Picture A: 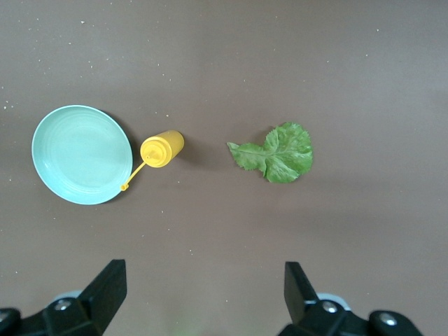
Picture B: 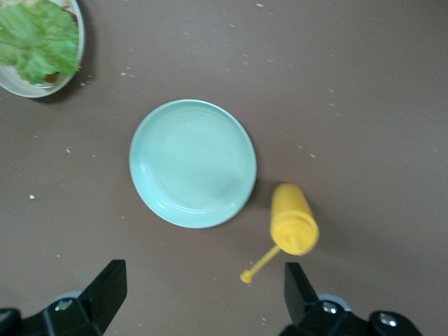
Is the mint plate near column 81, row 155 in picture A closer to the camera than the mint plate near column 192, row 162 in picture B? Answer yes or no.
no

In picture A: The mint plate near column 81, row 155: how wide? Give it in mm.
about 194 mm

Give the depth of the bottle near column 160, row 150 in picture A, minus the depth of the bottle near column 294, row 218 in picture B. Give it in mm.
118 mm

